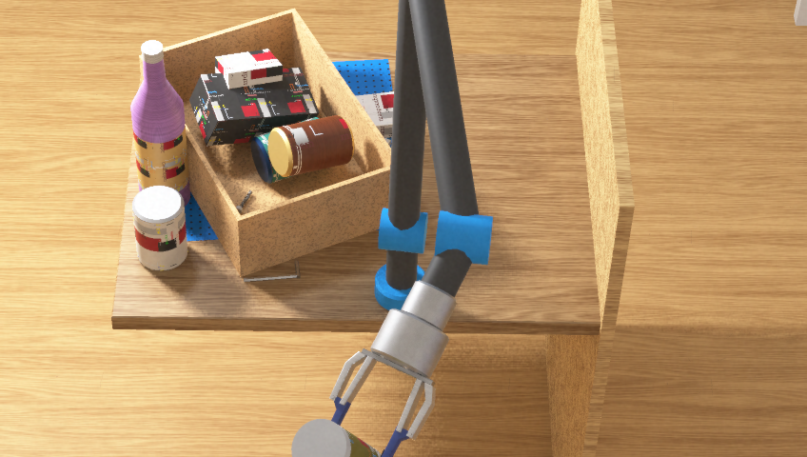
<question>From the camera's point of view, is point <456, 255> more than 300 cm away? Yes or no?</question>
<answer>no</answer>
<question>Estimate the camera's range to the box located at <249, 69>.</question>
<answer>That's 306 cm.</answer>
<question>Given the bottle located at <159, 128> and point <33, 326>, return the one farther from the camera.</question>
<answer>Point <33, 326> is the more distant one.</answer>
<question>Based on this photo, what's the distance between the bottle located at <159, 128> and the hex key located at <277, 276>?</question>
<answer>I'd say 27 cm.</answer>
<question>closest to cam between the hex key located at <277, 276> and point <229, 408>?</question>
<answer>The hex key located at <277, 276> is closest.</answer>
